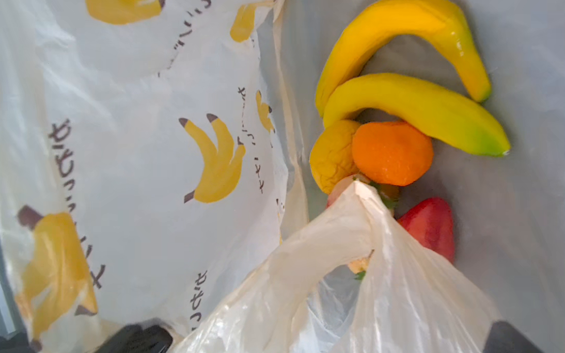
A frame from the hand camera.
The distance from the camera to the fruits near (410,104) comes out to 24.2cm.
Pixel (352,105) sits 29.2cm from the camera.
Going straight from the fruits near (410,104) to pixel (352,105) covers 6.0cm.
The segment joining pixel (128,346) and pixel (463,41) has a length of 22.8cm.
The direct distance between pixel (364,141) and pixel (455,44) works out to 8.6cm.
